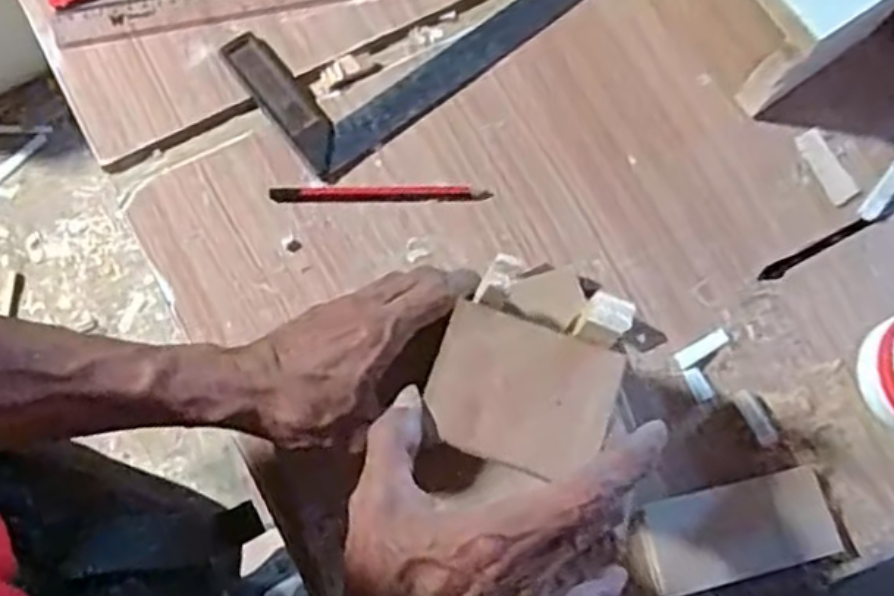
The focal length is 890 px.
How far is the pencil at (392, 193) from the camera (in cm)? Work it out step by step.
Edge pixels: (268, 194), (489, 194)
Actual size parallel to the image plane ≈ 14.2 cm
Apparent size = 489 - 268 = 221 px
Depth = focal length * actual size / apparent size = 890 * 14.2 / 221 = 57.2 cm
